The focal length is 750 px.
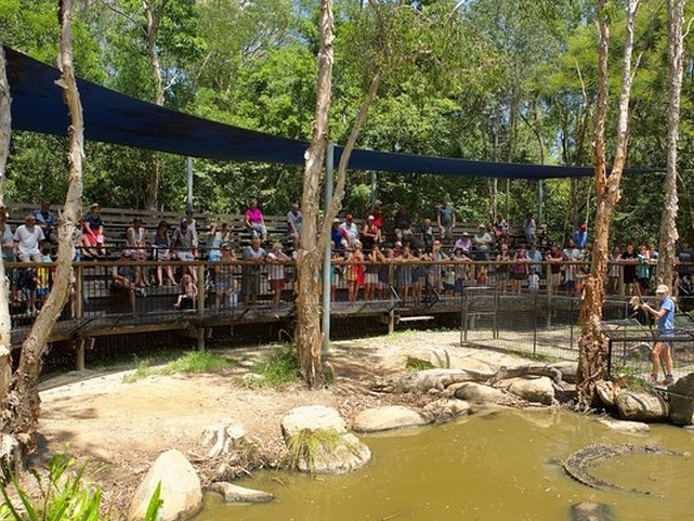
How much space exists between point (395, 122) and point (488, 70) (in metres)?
10.8

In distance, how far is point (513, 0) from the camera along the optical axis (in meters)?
21.3

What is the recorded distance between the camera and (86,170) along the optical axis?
66.0ft

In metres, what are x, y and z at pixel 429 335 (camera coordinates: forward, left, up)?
(12.80, -1.41, -1.28)

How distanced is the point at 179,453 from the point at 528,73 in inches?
780

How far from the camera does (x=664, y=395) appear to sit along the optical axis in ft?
28.8

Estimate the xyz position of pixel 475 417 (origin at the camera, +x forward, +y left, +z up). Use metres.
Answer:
(8.70, -1.50, -1.83)

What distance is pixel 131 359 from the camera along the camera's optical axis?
9.80 m

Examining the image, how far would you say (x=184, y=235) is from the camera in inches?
499

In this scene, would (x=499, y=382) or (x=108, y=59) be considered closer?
(x=499, y=382)

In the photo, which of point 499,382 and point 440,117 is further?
point 440,117

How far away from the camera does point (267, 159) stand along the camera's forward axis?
12.6 m

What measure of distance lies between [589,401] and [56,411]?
5903 mm

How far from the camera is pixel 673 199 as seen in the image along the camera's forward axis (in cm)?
1225

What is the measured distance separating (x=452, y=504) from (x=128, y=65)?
56.4ft

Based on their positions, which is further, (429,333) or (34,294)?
(429,333)

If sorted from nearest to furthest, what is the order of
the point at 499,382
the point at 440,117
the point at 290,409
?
the point at 290,409 → the point at 499,382 → the point at 440,117

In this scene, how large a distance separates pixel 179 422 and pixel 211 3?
68.2ft

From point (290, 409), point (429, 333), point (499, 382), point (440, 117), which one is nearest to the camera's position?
point (290, 409)

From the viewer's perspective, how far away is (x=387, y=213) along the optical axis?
22.3 metres

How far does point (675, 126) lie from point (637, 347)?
4.60 m

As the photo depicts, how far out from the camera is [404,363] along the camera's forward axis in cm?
1021

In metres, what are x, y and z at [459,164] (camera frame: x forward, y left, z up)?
(13.88, -2.10, 1.79)
